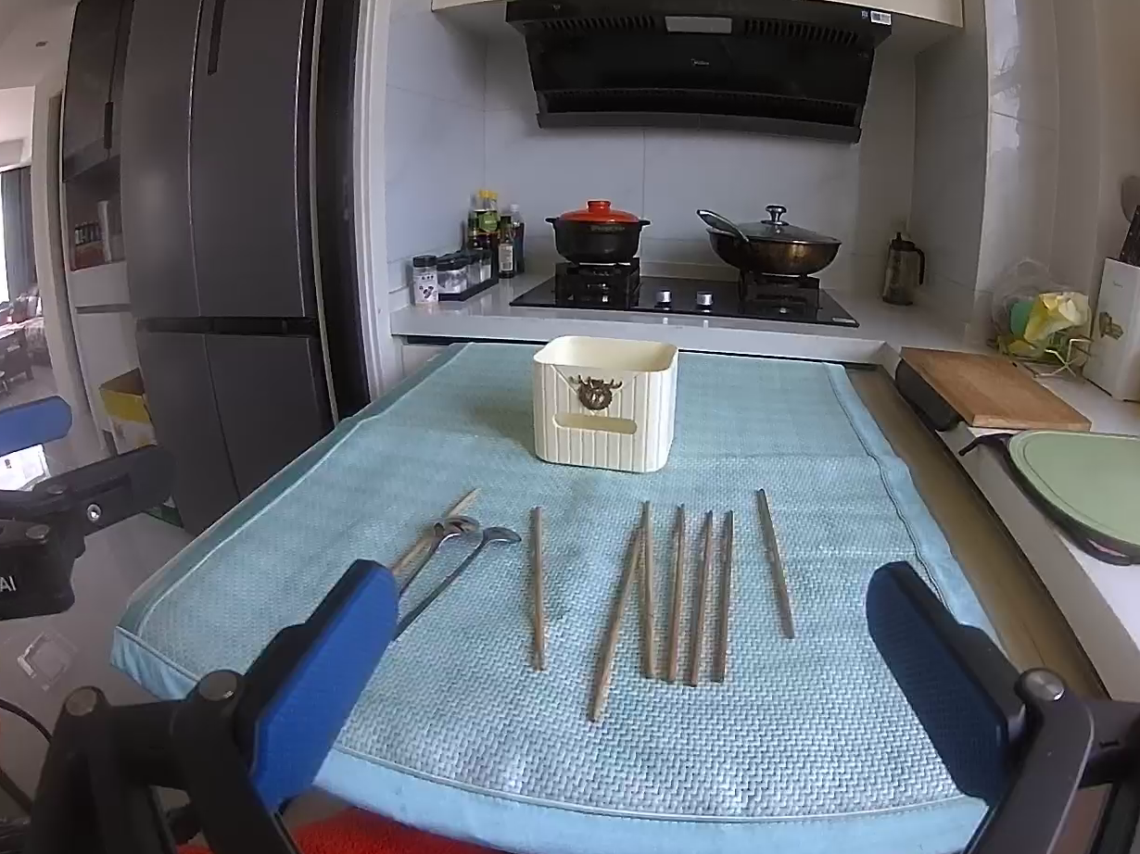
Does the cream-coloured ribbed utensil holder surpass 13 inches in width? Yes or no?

No

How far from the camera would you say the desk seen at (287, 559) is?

The depth is 18.5 inches.

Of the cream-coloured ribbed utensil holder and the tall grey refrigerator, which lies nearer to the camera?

The cream-coloured ribbed utensil holder, I think.

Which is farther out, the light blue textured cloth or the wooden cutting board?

The wooden cutting board is further.

